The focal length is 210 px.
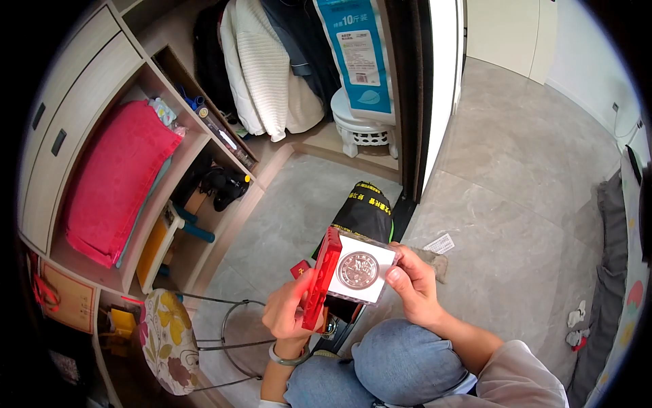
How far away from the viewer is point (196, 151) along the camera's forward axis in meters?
0.594

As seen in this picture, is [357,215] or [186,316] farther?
[357,215]

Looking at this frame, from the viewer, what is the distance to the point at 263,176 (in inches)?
37.26

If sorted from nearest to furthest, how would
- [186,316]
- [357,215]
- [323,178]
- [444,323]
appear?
[444,323] < [186,316] < [357,215] < [323,178]

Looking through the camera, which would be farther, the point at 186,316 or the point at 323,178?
the point at 323,178

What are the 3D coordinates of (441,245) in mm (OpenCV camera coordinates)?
(364, 108, 665)

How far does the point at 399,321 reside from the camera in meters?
0.264

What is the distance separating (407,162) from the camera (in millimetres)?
581

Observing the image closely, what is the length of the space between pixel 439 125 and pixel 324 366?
1009 mm

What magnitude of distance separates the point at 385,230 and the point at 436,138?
20.48 inches

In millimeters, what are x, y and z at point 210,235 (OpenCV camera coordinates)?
(-571, 91, 810)

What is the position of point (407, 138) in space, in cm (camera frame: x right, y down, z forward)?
(18.1, -19.6, 49.2)

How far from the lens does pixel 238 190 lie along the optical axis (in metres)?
0.882

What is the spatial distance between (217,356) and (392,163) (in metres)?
1.117

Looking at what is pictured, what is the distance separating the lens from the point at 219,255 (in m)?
0.864

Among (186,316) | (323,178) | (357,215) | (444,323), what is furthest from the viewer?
(323,178)

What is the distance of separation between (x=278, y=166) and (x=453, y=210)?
832mm

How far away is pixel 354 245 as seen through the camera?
0.711 ft

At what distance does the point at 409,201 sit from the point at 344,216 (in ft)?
0.875

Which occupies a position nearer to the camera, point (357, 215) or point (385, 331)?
point (385, 331)

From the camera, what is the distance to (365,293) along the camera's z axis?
223 mm

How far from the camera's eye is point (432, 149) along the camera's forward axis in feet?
2.635

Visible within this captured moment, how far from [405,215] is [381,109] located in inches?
15.54
